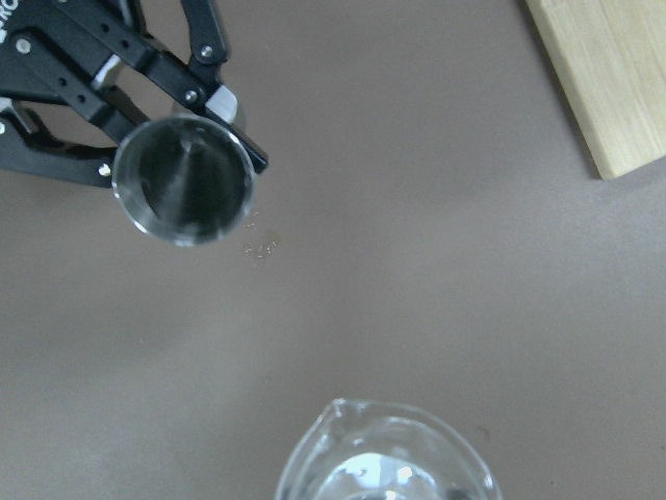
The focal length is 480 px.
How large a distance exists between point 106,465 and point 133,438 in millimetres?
34

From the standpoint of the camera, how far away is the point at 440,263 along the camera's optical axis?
0.388m

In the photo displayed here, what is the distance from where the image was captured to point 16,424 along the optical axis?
401mm

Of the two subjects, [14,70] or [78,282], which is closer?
[14,70]

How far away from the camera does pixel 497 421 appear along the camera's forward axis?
1.302 feet

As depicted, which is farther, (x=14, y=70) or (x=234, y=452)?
(x=234, y=452)

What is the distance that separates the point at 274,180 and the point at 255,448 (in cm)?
22.2

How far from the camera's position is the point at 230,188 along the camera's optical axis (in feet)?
0.673

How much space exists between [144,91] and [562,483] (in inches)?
18.44

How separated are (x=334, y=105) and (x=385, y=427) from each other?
0.866 feet

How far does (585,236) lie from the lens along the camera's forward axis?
0.386 meters

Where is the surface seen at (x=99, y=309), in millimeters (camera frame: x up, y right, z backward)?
(-50, -192, -394)

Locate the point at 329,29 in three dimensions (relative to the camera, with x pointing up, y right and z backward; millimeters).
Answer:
(171, -4, -376)

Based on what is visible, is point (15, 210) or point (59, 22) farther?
point (15, 210)

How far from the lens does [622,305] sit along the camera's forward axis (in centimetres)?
38.9

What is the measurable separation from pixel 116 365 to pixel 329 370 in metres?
0.176

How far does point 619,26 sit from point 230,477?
18.46 inches

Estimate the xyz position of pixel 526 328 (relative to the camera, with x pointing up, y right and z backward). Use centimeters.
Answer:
(-6.5, 15.6, -39.1)

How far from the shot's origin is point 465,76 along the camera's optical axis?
1.240 feet

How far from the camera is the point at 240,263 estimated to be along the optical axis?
0.390 metres

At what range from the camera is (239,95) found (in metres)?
0.381
